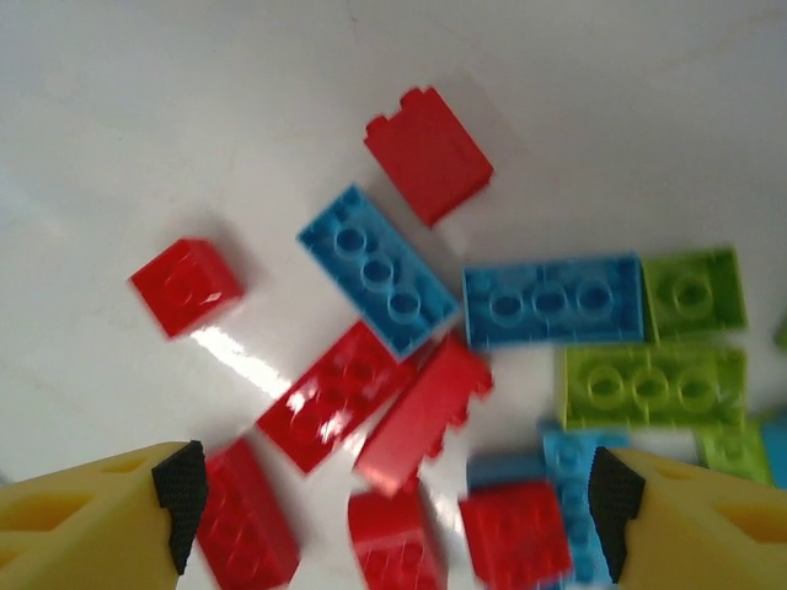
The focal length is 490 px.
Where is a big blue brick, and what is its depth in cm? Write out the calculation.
Location: (400, 298)
Endpoints: (325, 210), (430, 334)
Size in pixels = √((430 - 325)² + (334 - 210)²) = 162 px
Real size ≈ 6.3 cm
Depth = focal length · real size / size in pixels = 490 · 6.3 / 162 = 19.1 cm
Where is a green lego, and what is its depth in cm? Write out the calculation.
Location: (676, 386)
Endpoints: (565, 385), (744, 388)
Size in pixels = √((744 - 565)² + (388 - 385)²) = 179 px
Real size ≈ 6.2 cm
Depth = focal length · real size / size in pixels = 490 · 6.2 / 179 = 17.0 cm
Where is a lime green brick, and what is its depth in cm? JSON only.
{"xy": [728, 451], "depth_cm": 18.7}
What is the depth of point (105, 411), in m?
0.234
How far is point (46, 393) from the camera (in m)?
0.238
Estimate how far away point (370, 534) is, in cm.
20.3
